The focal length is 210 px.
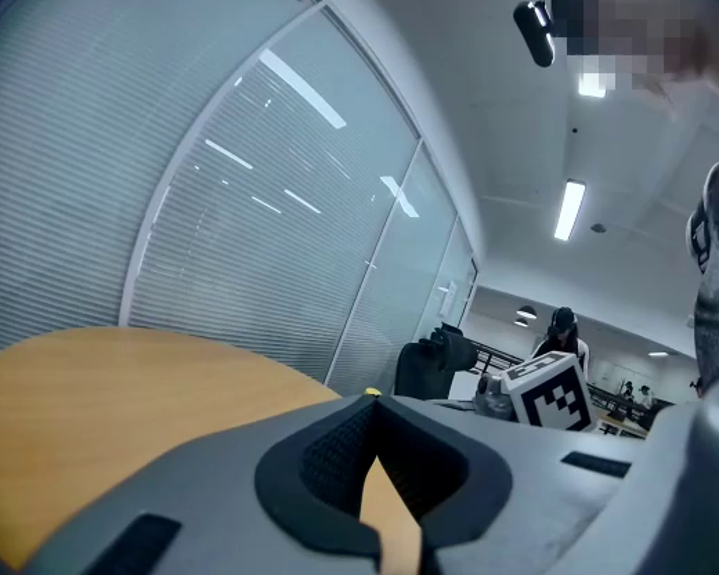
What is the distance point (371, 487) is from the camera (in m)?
0.335

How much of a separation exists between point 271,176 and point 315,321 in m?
0.750

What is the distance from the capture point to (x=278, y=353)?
1.019 m

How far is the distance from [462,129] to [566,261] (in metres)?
3.122

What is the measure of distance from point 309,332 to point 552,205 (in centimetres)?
369.2

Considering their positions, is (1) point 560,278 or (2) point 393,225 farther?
(1) point 560,278

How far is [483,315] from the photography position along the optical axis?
4.466 m

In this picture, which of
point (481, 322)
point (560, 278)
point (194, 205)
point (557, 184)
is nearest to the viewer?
point (194, 205)

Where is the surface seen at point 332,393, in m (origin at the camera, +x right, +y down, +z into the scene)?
(-0.105, 0.393, 0.726)

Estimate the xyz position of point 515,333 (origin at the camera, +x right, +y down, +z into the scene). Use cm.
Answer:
(355.1, 105.2, 398.4)

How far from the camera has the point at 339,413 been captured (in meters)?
0.084

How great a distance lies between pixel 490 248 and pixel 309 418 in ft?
14.551

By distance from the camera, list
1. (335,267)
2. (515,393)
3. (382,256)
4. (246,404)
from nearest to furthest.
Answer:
(515,393) < (246,404) < (335,267) < (382,256)

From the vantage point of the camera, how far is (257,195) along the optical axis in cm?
76.6

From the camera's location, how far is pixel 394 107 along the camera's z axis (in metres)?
1.099

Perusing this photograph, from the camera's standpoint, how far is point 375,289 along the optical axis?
4.708 feet

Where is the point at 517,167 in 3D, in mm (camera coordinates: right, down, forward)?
(2084, -1645, 2149)

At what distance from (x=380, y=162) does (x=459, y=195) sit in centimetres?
134.9

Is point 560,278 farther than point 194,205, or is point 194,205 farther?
point 560,278

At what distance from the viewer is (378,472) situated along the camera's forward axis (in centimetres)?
38.9

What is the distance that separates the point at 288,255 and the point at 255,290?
0.217 m

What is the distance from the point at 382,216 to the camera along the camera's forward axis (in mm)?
1305

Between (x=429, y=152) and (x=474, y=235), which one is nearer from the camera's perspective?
(x=429, y=152)
